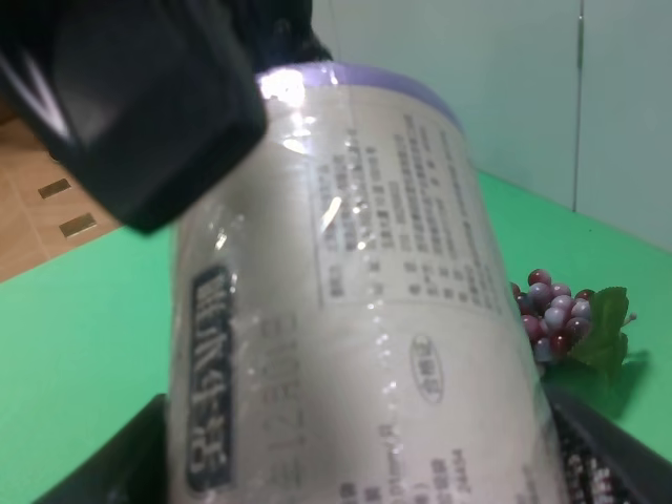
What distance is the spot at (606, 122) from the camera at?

59 centimetres

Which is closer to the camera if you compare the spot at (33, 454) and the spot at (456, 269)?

the spot at (456, 269)

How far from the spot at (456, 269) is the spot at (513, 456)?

3 centimetres

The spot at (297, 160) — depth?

12 centimetres

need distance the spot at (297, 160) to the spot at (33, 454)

52 centimetres

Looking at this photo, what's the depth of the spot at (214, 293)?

11 centimetres

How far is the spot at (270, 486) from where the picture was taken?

9 centimetres

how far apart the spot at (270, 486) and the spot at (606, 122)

58 centimetres

